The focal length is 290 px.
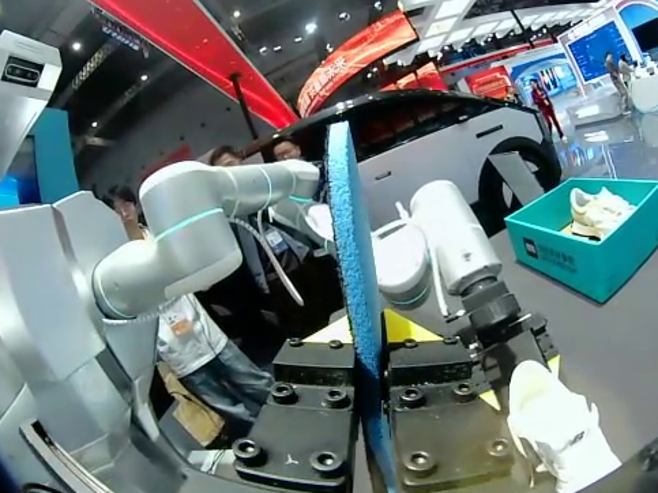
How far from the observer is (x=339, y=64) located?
538.9 centimetres

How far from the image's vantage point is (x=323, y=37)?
5444mm

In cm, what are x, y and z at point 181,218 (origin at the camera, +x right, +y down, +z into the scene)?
(-20.5, -3.2, 36.4)

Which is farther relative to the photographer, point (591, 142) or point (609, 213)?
point (591, 142)

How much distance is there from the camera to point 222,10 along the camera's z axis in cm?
396.0

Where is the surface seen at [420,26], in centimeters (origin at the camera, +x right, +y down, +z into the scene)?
(204.3, -528.3, 522.4)

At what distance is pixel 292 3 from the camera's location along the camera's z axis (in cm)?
429.2

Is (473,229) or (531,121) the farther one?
(531,121)

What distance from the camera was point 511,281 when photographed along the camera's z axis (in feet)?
2.146

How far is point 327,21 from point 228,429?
23.096ft

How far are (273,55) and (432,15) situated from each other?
4.009 meters

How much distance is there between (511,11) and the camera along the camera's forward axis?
4.390m

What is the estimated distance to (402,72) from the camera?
559.7 centimetres

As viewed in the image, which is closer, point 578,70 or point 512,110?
point 512,110

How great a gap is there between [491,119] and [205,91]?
19.424 feet

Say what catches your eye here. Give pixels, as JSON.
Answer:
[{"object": "shoe", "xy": [551, 426]}, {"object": "insole", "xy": [346, 289]}]

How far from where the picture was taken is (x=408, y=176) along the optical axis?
2575mm

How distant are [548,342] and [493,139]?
2.776m
